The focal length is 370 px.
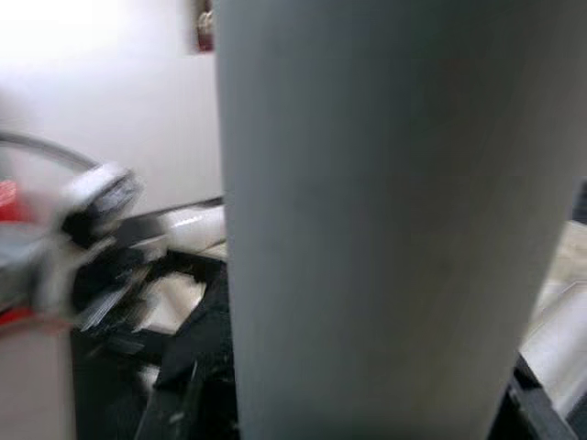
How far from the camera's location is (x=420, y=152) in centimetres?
4.0

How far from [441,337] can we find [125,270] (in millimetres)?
232

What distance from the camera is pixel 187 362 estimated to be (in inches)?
2.46

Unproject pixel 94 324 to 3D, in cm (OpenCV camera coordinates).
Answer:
(-12.2, 6.5, 22.7)

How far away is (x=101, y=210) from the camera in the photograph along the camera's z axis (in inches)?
8.70

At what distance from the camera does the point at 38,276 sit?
0.744 ft

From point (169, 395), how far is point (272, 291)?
0.026m

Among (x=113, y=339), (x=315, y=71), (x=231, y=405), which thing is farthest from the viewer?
(x=113, y=339)

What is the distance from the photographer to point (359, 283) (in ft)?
0.153

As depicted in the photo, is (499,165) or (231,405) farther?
(231,405)

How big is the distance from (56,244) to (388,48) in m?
0.242

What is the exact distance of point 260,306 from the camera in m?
0.055

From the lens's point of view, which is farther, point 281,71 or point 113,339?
point 113,339

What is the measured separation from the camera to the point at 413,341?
5.0cm

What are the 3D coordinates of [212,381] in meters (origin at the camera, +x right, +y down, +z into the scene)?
(-0.013, 0.027, 0.061)

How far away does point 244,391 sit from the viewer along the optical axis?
61 mm

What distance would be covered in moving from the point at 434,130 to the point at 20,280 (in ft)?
0.860

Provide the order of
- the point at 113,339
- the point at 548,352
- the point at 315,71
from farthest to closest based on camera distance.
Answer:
1. the point at 548,352
2. the point at 113,339
3. the point at 315,71

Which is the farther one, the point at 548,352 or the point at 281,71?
the point at 548,352

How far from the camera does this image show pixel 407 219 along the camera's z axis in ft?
0.140

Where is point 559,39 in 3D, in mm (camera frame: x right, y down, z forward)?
(26, -18, 37)

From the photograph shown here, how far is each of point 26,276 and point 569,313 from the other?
0.442 meters
